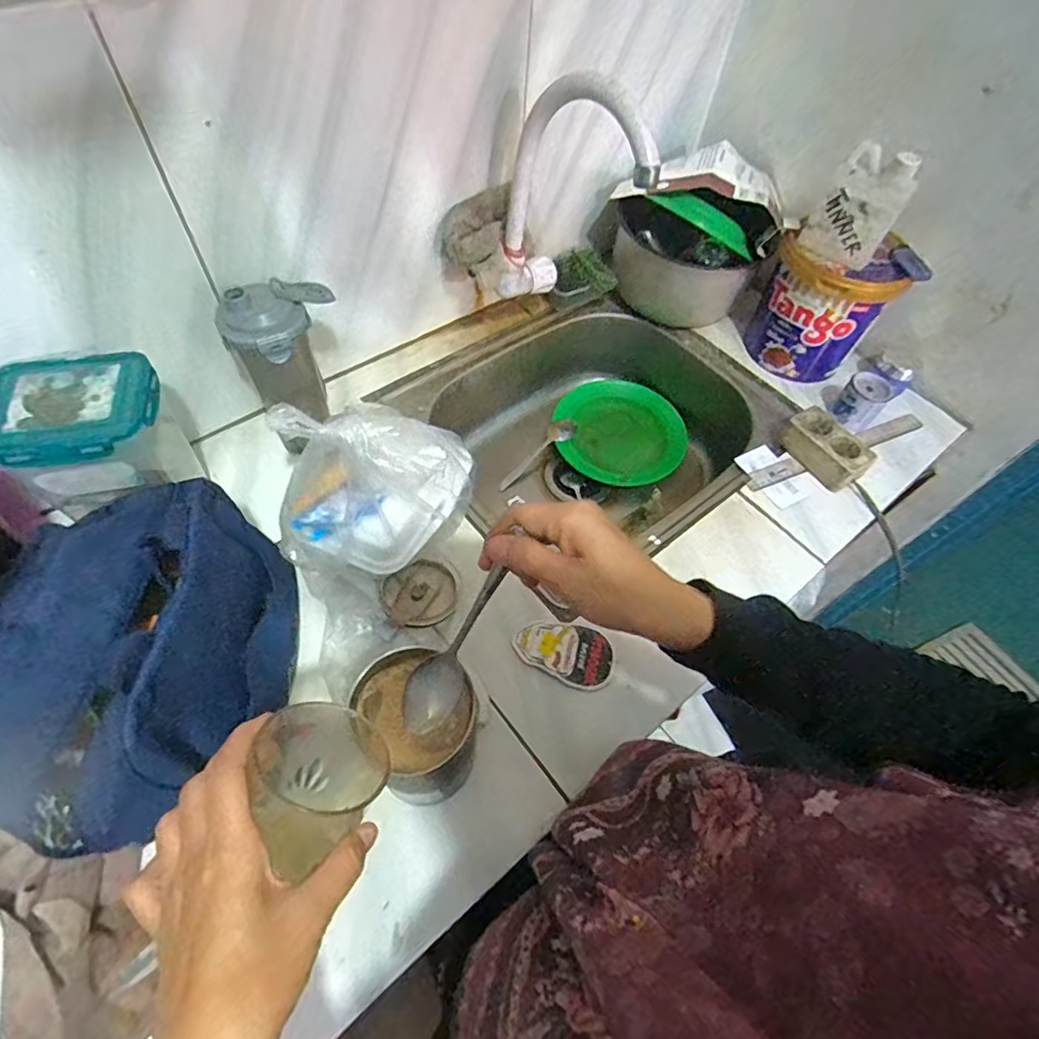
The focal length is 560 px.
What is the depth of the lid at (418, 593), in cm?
57.7
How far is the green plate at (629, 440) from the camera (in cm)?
91.0
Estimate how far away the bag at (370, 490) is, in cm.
55.8
